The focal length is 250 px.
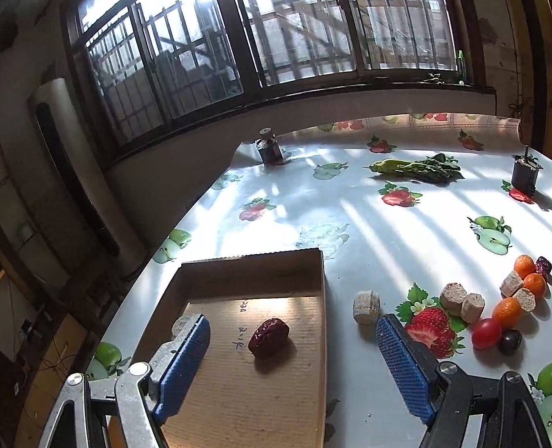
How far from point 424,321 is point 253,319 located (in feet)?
0.62

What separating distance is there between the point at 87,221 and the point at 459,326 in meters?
2.07

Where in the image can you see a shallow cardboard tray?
(254, 254)

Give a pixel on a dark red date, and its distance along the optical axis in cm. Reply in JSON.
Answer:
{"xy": [268, 336], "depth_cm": 22.3}

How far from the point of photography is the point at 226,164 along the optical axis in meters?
1.50

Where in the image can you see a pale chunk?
[180, 324]

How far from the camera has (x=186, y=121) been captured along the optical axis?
1.51m

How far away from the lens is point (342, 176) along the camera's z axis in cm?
51.4

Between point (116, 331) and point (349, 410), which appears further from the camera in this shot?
point (116, 331)

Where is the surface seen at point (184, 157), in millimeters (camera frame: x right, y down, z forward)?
(-593, -440, 1520)

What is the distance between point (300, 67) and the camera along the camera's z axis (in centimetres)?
122.8

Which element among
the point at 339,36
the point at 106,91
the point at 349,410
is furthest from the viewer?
the point at 106,91

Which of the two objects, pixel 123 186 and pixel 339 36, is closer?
pixel 339 36

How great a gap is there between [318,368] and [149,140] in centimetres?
185.7

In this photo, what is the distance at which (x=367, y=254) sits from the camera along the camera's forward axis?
308 millimetres

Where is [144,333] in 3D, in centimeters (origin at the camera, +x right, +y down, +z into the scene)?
(-16.0, 12.6, 25.0)

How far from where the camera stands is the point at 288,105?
122.7cm

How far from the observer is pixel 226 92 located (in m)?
1.43

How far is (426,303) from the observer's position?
22.3 cm

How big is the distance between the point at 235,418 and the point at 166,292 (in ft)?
0.62
